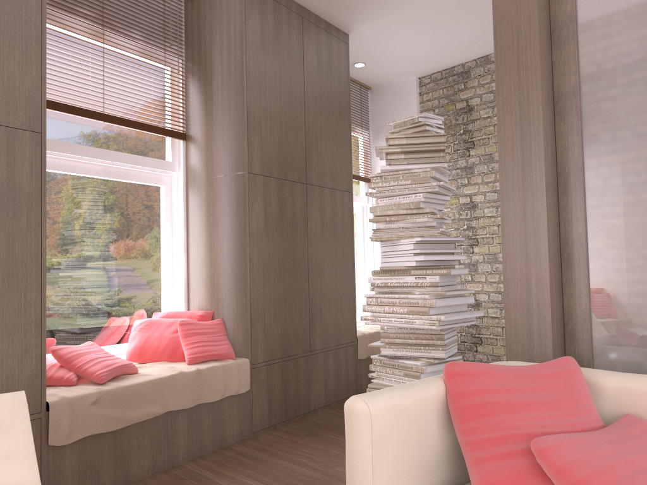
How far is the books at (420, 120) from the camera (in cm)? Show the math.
Opposite edges: (394, 124), (443, 120)
Actual size: about 31.1 cm
Size in the image = sqrt((443 - 394)^2 + (124 - 120)^2) = 49 px
Focal length: about 560 px
Depth = focal length * actual size / size in the image = 560 * 31.1 / 49 = 355.4 cm
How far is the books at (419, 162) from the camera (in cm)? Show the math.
Opposite edges: (385, 163), (447, 160)
Actual size: about 39.0 cm
Size in the image = sqrt((447 - 385)^2 + (163 - 160)^2) = 62 px
Depth = focal length * actual size / size in the image = 560 * 39.0 / 62 = 352.3 cm
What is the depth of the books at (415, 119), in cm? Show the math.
Opposite edges: (387, 122), (443, 120)
Actual size: about 36.0 cm
Size in the image = sqrt((443 - 387)^2 + (122 - 120)^2) = 56 px
Depth = focal length * actual size / size in the image = 560 * 36.0 / 56 = 360.0 cm
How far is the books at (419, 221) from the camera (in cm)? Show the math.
Opposite edges: (380, 222), (451, 222)
Actual size: about 45.4 cm
Size in the image = 451 - 380 = 71 px
Depth = focal length * actual size / size in the image = 560 * 45.4 / 71 = 358.1 cm
